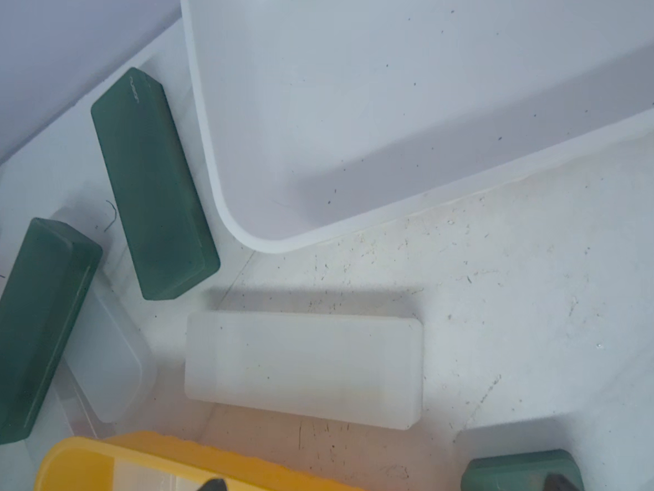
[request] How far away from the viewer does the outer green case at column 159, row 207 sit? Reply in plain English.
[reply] It's 0.328 meters away.
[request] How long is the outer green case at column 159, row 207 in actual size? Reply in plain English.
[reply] Probably 0.198 meters.
